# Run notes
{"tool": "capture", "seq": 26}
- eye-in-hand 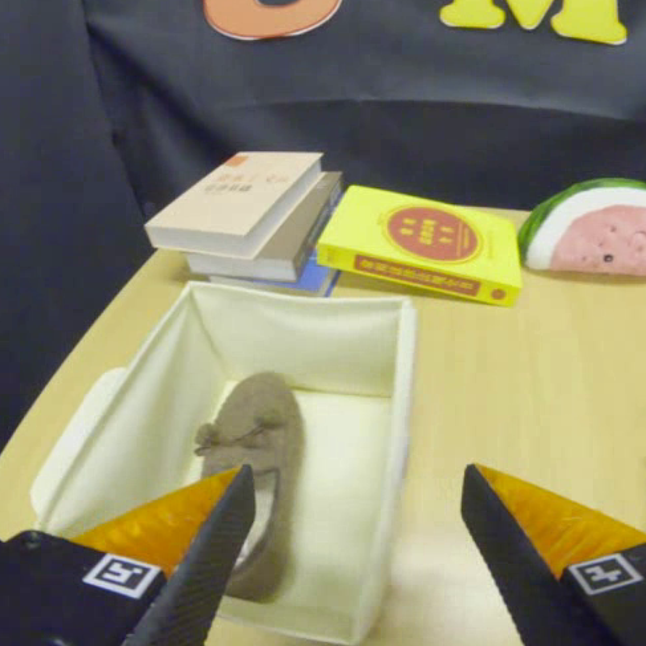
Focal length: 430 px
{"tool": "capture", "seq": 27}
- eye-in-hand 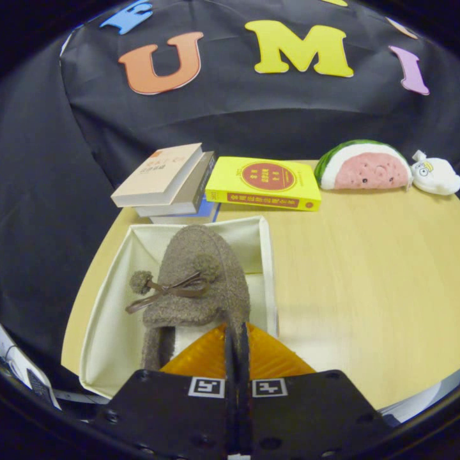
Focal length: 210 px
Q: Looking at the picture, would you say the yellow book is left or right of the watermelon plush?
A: left
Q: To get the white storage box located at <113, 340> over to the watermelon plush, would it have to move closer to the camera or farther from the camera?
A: farther
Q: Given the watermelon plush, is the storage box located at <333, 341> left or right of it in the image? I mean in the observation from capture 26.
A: left
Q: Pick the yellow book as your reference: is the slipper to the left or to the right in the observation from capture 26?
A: left
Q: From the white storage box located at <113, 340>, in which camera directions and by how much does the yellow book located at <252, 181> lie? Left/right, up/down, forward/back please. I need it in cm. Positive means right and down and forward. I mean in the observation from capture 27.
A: (+16.8, -28.2, +30.3)
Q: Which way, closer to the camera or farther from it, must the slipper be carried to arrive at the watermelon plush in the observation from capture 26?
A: farther
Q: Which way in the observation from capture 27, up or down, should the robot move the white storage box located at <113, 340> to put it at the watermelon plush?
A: up
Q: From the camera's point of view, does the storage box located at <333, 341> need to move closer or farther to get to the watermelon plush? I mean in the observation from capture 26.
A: farther
